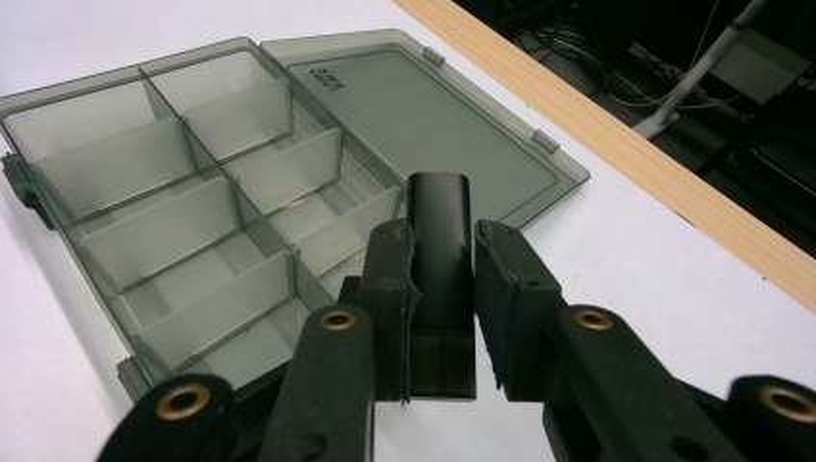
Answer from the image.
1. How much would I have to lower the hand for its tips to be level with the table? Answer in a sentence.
The tips are 10.2 cm up.
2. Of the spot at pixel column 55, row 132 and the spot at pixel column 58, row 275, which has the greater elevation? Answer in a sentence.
It's the spot at pixel column 55, row 132.
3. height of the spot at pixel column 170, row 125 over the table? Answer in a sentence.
Its height is 3.9 cm.
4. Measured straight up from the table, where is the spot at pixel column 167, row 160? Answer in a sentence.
Its height is 1.9 cm.
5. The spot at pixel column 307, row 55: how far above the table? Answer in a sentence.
It's 1.8 cm up.
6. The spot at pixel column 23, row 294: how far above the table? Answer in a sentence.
Its height is 0.0 cm.
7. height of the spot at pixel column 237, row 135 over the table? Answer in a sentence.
Its height is 1.6 cm.
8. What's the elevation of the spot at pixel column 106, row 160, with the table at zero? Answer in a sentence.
Its height is 3.1 cm.
